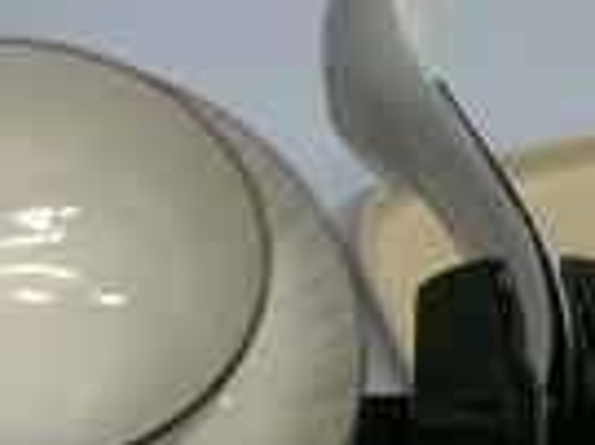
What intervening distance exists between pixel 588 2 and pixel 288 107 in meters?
0.152

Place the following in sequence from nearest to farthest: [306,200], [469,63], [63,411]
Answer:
[63,411] → [306,200] → [469,63]

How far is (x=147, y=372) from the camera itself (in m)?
0.262

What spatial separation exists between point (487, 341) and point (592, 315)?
0.039ft

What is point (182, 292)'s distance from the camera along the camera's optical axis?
0.847 ft

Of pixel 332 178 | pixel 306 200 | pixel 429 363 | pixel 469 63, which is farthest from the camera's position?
pixel 469 63

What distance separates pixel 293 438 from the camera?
0.260 metres

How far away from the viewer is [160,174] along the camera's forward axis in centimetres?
25.3

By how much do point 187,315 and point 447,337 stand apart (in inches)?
6.61

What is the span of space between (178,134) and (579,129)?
0.595ft

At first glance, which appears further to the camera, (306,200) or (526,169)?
(526,169)

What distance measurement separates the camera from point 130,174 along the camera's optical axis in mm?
258

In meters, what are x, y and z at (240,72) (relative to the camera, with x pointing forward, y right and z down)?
(0.346, -0.019, -0.052)

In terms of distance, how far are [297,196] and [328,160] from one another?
0.045m

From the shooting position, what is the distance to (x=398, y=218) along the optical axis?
0.321m

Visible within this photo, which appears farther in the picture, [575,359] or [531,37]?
[531,37]

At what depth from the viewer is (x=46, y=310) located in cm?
27.3

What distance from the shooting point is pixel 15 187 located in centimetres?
26.4

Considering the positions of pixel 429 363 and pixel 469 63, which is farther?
pixel 469 63

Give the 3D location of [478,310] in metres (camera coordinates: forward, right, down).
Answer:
(0.100, 0.019, 0.009)

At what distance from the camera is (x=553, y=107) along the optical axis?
0.368m

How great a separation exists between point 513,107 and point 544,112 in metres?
0.013

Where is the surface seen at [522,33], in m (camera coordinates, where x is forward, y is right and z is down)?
(0.386, 0.092, -0.077)
